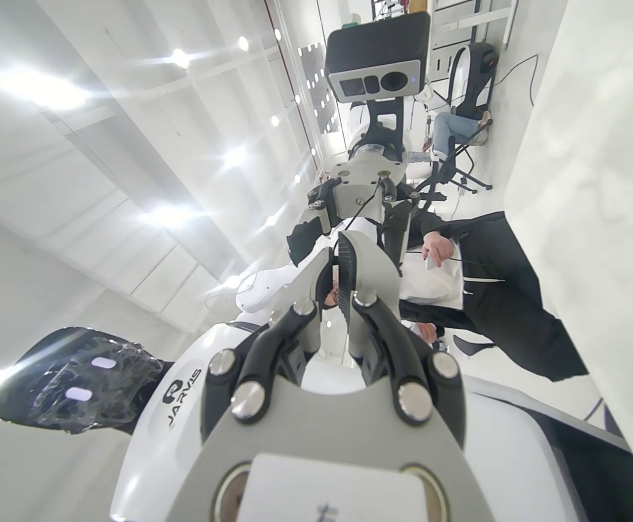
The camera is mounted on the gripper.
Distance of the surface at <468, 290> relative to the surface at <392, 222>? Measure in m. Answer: The distance of the surface at <392, 222> from the surface at <468, 290> is about 0.88 m.
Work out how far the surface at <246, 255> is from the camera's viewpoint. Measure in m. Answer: From where the picture was taken, the surface at <246, 255> is about 4.33 m away.
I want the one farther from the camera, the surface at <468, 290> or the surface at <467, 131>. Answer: From the camera's viewpoint, the farther of the surface at <468, 290> and the surface at <467, 131> is the surface at <467, 131>.
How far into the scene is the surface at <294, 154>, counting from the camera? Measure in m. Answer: The distance from the camera to the surface at <294, 154> comes out to 5.54 m.
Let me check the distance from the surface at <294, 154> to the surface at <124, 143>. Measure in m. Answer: The surface at <294, 154> and the surface at <124, 143> sit about 3.35 m from each other.
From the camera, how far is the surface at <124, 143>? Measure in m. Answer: The surface at <124, 143> sits 2.77 m from the camera.
